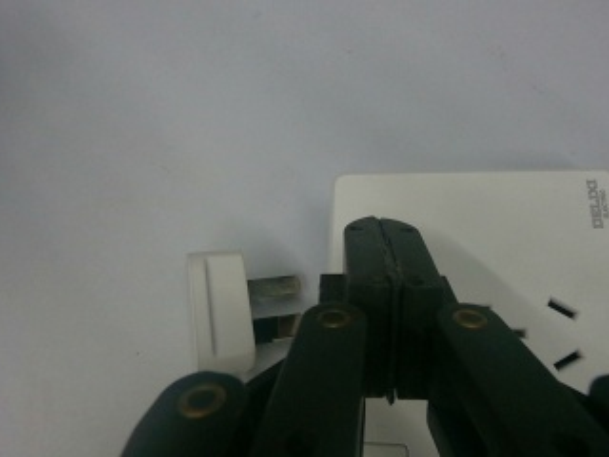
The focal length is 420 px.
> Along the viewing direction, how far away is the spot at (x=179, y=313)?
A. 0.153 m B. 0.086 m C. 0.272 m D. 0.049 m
A
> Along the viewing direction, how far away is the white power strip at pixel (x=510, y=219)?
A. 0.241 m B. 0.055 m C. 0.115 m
C
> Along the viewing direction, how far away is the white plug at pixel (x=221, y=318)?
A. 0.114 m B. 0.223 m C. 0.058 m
A
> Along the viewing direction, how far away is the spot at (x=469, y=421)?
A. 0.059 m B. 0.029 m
A
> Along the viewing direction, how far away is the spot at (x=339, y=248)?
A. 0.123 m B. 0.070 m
A
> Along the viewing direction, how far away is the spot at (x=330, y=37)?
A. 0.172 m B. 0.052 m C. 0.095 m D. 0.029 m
A
